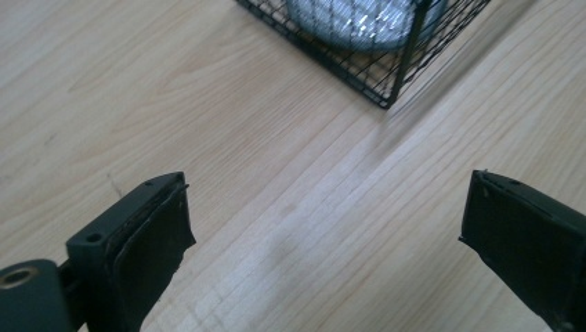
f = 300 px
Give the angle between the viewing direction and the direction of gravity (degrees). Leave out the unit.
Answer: 20
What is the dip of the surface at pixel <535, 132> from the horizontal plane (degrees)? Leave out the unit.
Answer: 0
